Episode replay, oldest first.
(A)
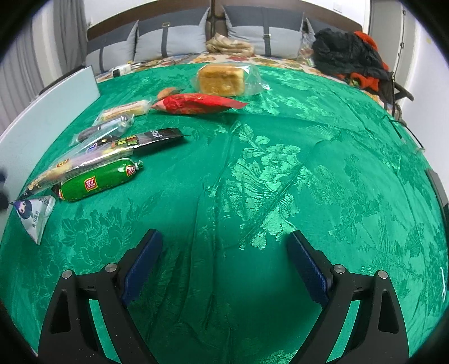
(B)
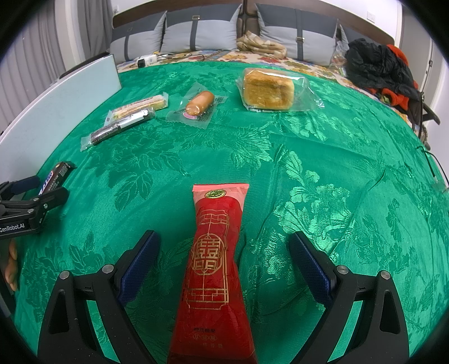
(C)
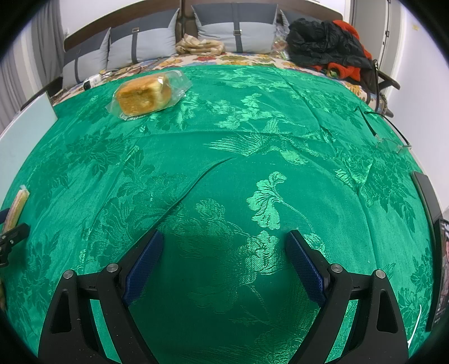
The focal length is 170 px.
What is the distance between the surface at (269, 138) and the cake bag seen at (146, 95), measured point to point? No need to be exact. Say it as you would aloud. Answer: seven inches
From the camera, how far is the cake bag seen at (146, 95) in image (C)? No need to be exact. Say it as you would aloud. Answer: eight inches
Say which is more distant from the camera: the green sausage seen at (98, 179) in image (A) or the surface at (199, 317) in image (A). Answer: the green sausage seen at (98, 179) in image (A)
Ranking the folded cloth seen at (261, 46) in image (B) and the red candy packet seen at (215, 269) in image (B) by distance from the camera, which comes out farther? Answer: the folded cloth
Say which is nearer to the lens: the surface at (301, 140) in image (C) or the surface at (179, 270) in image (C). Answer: the surface at (179, 270) in image (C)
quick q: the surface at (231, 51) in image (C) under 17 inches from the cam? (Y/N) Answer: N
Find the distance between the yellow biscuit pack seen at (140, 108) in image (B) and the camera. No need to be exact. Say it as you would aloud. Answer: eight inches
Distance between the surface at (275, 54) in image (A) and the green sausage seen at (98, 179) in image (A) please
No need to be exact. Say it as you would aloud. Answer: fifty inches
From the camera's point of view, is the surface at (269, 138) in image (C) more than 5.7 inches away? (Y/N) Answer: Y
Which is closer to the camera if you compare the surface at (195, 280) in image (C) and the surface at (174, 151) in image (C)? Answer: the surface at (195, 280) in image (C)
